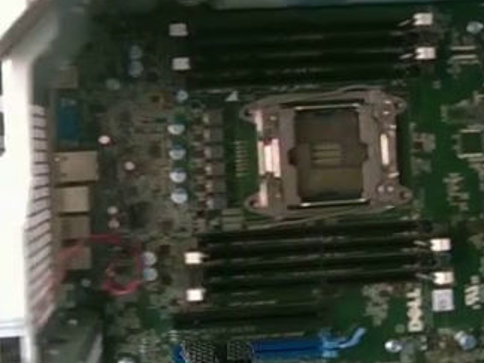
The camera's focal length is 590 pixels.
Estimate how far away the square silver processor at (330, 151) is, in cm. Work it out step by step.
Actual size ~ 8.5 cm
Edge pixels: (258, 156), (396, 147)
Size in the image = sqrt((396 - 258)**2 + (156 - 147)**2) = 138 px
Distance = focal length * actual size / size in the image = 590 * 8.5 / 138 = 36.3 cm
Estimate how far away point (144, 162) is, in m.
0.360
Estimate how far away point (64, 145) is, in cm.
34.4
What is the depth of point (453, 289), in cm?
36.4
